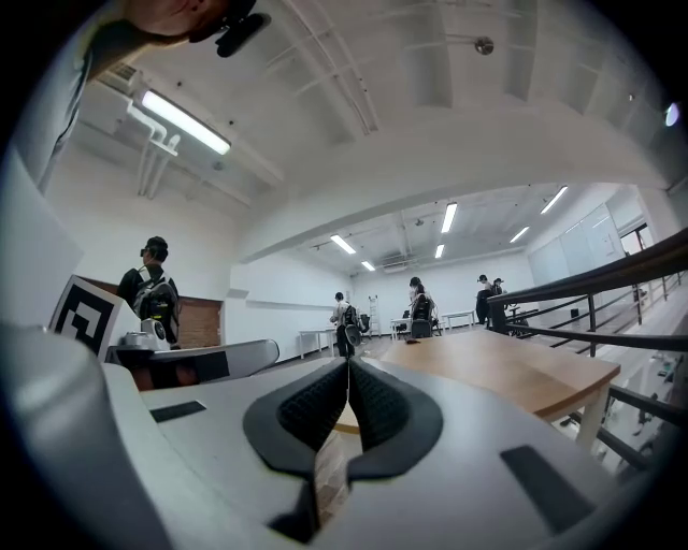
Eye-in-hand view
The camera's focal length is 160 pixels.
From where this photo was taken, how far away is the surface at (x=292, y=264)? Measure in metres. 4.477 m
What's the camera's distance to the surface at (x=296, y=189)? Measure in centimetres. 241.2 cm
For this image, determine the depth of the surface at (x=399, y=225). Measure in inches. 178.4 in
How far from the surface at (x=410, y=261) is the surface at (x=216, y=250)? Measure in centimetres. 627.6 cm
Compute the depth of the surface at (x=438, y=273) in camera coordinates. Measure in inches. 230.7 in
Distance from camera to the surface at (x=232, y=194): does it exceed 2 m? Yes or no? yes
